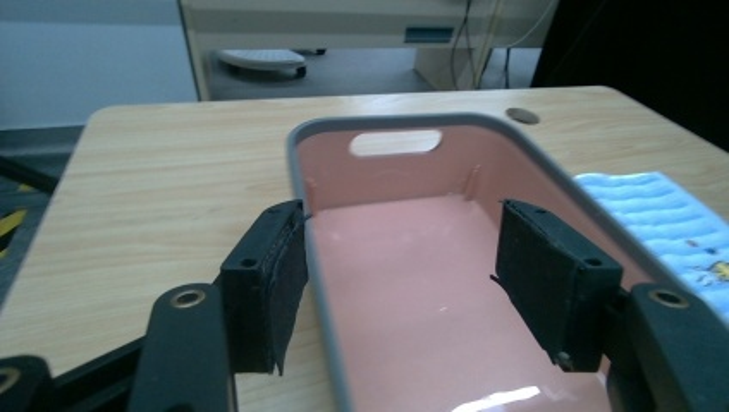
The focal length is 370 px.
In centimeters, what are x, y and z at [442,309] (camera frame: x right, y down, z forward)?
(5.7, 7.6, 27.5)

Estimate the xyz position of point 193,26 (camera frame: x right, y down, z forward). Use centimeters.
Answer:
(-56.4, -59.2, 121.9)

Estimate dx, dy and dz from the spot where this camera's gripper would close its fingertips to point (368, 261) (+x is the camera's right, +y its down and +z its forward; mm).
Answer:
(-6, 37, 188)

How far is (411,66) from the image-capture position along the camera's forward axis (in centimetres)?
216.4

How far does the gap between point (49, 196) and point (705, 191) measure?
60.23 inches

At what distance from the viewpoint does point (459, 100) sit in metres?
0.55

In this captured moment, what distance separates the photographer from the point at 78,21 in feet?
3.54

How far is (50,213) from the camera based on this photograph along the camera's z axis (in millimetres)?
311

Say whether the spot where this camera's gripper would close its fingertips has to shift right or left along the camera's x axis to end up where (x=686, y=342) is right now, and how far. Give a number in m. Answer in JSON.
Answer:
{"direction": "right", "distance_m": 0.037}

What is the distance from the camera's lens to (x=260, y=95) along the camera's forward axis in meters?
1.72

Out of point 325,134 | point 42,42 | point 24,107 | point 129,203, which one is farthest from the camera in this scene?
point 24,107

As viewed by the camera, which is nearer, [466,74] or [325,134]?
[325,134]

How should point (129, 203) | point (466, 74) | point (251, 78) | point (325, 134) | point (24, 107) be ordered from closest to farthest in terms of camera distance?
1. point (325, 134)
2. point (129, 203)
3. point (24, 107)
4. point (466, 74)
5. point (251, 78)

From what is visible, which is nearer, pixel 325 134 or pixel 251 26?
pixel 325 134

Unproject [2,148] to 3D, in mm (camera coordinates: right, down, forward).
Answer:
(-1205, -193, 1235)

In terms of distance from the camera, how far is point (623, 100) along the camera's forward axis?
0.62 m

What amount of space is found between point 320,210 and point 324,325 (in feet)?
0.61

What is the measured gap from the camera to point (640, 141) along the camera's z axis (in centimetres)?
51.3

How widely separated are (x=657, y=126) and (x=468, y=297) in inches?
19.33

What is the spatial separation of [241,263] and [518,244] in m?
0.06

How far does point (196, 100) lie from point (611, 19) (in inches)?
55.88

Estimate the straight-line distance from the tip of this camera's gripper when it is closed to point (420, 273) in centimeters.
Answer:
19.3

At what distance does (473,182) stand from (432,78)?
177.5 centimetres

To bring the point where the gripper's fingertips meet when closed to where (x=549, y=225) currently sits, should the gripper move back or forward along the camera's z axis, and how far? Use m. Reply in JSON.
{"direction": "back", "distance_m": 0.028}

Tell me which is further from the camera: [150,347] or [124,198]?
[124,198]

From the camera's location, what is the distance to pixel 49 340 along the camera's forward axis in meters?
0.23

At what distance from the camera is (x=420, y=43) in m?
1.51
